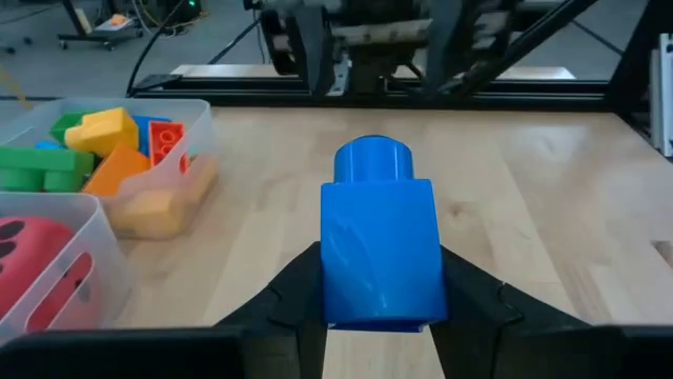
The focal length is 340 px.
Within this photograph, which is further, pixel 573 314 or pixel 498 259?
pixel 498 259

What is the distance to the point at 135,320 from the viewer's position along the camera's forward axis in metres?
0.26

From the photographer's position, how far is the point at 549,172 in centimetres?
38.0

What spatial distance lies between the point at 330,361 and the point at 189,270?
0.487 ft

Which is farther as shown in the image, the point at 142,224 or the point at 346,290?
the point at 142,224

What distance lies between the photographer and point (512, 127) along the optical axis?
453 millimetres

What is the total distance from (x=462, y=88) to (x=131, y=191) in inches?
16.84

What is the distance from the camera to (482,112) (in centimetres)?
48.8

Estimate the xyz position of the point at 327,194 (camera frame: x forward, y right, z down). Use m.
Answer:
(0.102, -0.004, 0.000)

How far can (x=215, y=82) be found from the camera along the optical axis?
0.56 meters

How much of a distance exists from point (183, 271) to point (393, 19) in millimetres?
268

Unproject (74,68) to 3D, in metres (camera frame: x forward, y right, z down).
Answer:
(2.920, -2.300, -1.075)

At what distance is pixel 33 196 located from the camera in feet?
0.83

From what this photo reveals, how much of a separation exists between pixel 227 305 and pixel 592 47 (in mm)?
3347

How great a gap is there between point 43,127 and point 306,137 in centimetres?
29.8

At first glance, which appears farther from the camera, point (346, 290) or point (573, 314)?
point (573, 314)

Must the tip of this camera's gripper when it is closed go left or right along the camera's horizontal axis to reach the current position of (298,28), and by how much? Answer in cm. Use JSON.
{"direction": "left", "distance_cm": 3.8}

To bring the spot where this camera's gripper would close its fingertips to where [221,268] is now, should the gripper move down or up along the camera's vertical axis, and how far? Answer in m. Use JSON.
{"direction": "down", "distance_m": 0.047}

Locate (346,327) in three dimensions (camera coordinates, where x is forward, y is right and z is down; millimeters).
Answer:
(91, 2, 36)

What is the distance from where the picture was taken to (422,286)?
8.5 centimetres

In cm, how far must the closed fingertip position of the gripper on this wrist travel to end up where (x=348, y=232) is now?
1.9

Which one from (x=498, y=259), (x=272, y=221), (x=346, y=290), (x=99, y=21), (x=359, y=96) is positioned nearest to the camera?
(x=346, y=290)

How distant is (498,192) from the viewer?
1.173ft

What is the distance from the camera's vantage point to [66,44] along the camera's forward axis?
3.48 m

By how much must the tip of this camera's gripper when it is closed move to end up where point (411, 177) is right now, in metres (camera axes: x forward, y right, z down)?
(0.001, 0.013, -0.024)

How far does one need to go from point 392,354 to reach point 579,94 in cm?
47.3

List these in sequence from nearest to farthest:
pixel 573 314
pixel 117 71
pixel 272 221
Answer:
1. pixel 573 314
2. pixel 272 221
3. pixel 117 71
